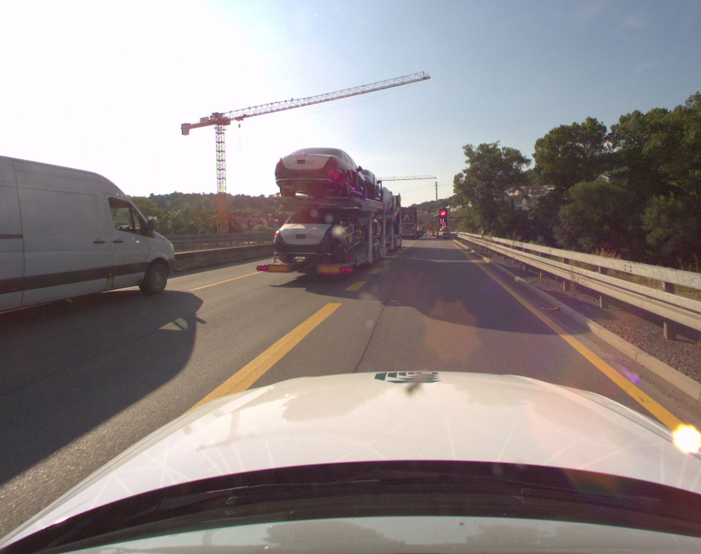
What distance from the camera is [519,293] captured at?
8.34 metres

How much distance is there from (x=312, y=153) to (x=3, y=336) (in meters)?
6.44

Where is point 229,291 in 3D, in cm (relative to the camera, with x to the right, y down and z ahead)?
(-271, 29, 962)

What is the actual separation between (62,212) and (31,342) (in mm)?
2397

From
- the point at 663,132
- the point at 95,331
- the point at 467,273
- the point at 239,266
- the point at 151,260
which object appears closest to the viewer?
the point at 95,331

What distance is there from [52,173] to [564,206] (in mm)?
80459

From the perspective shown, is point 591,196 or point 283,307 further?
point 591,196

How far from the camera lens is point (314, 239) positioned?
9992 mm

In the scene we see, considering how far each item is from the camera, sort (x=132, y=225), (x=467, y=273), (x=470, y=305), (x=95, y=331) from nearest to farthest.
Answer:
1. (x=95, y=331)
2. (x=470, y=305)
3. (x=132, y=225)
4. (x=467, y=273)

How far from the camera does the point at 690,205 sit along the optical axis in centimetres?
6770

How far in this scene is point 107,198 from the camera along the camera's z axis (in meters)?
8.17

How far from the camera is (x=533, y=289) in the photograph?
8426 millimetres

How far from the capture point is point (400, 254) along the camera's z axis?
20653mm

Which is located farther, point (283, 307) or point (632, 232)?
point (632, 232)

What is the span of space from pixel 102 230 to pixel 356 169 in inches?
269

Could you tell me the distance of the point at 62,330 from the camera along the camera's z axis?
6.54 meters

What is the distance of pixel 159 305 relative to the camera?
27.1ft

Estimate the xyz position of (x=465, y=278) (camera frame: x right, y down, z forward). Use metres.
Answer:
(3.31, 0.05, 10.90)

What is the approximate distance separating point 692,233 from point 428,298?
7141cm

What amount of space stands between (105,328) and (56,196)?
2.51 metres

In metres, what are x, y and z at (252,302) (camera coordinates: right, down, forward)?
(-1.88, 0.45, 8.22)

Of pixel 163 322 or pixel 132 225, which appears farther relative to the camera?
pixel 132 225

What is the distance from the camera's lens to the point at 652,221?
188 feet
